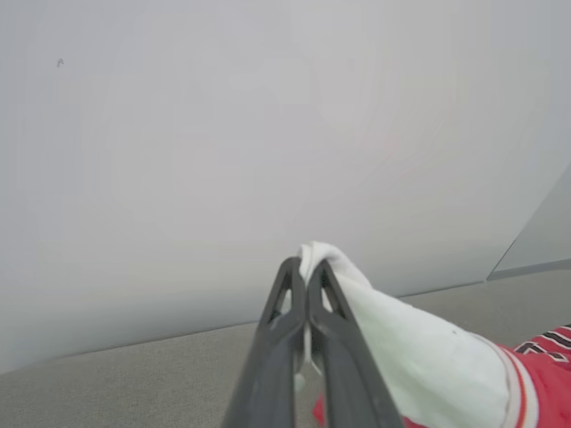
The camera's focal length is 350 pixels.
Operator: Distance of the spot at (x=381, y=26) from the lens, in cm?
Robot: 40.2 cm, roughly.
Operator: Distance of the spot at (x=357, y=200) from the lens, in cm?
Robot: 55.3 cm, roughly.
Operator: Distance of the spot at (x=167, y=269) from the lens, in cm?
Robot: 54.0 cm, roughly.
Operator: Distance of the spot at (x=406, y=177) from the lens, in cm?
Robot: 55.0 cm, roughly.
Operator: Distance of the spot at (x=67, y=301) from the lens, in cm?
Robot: 53.5 cm, roughly.
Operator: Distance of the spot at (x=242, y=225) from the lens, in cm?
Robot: 52.5 cm, roughly.
